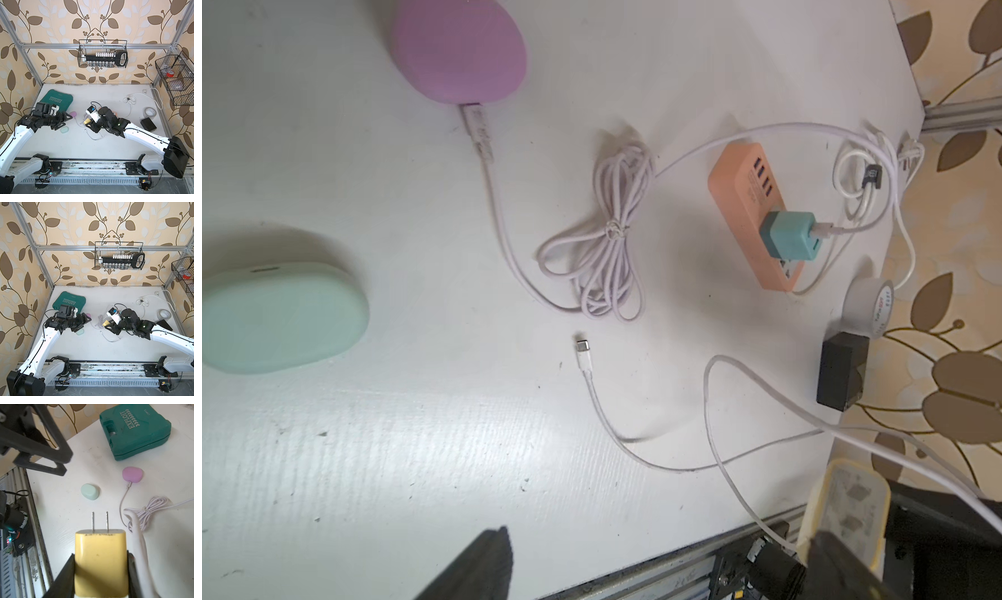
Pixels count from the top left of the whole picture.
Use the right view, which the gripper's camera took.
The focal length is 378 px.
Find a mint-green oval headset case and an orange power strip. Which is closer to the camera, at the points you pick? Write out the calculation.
Mint-green oval headset case: pixel (272, 318), depth ≈ 15.1 cm
Orange power strip: pixel (757, 216), depth ≈ 35.2 cm
Depths: 15.1 < 35.2
Closer to the camera: mint-green oval headset case
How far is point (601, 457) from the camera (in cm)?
32.2
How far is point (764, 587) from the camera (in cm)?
51.8
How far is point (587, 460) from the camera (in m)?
0.31
